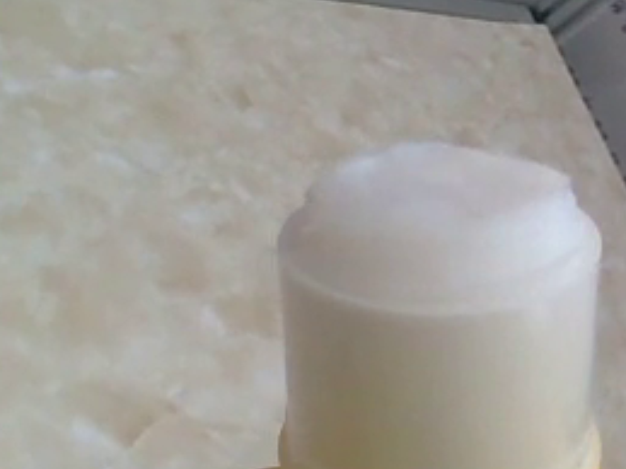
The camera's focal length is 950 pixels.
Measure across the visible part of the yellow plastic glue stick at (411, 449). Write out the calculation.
Actual size ≈ 2.5 cm
Opposite edges: (281, 449), (598, 449)
Apparent size = 598 − 281 = 317 px
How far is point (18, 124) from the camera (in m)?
0.450
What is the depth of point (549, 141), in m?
0.763
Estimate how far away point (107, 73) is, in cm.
50.0
